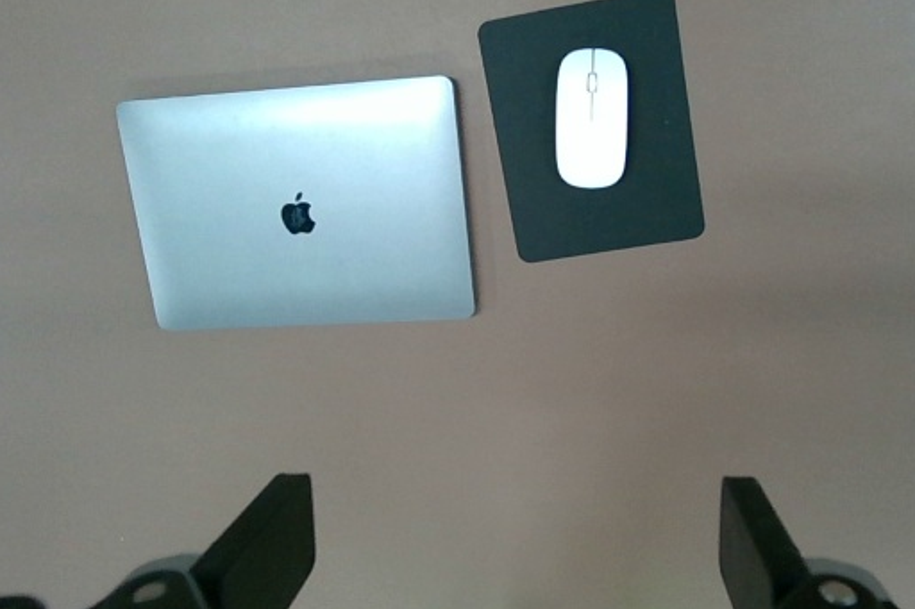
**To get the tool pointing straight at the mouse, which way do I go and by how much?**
Right 3.6 cm, then up 14.5 cm

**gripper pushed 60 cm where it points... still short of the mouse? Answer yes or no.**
No

